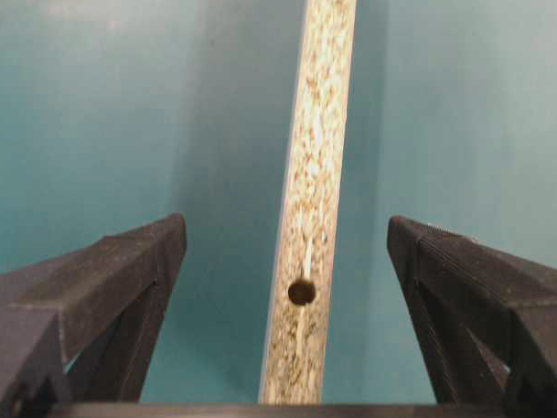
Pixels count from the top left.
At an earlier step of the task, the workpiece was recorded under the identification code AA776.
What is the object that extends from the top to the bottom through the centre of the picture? It is a long, narrow, speckled tan strip that resembles pressed wood chips and has a dark round spot near its lower end.
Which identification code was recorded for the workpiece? Code AA776
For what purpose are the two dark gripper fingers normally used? They are normally used to grasp and hold objects.
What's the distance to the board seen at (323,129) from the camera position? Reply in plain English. The board seen at (323,129) sits about 7.0 in away.
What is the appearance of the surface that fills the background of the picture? It is a plain, smooth-looking surface of a blue-green colour.
